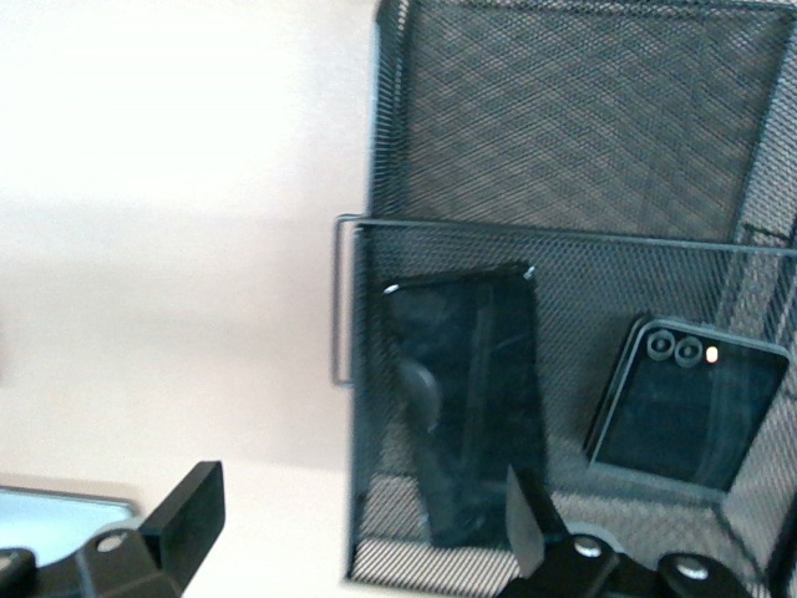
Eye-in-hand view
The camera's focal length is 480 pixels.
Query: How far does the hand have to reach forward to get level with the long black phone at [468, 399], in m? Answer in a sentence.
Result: The forward offset of the long black phone at [468, 399] from the gripper's fingertips along the gripper's axis is 0.081 metres.
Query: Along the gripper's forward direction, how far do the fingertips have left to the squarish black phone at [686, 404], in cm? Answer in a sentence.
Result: The gripper's remaining advance to be level with the squarish black phone at [686, 404] is 6.4 centimetres.
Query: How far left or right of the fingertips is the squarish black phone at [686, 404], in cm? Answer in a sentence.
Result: The lateral offset of the squarish black phone at [686, 404] from the gripper fingertips is 14.8 centimetres right.
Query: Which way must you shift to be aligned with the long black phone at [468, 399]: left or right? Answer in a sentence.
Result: With the gripper as reference, the long black phone at [468, 399] sits to the right.
